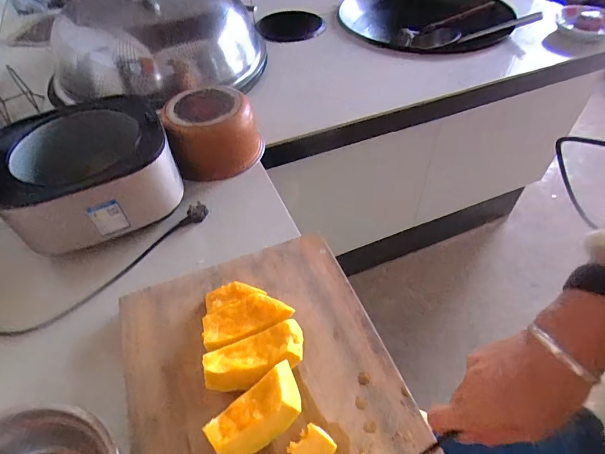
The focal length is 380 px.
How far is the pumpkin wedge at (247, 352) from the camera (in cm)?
46.5
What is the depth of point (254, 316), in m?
0.51
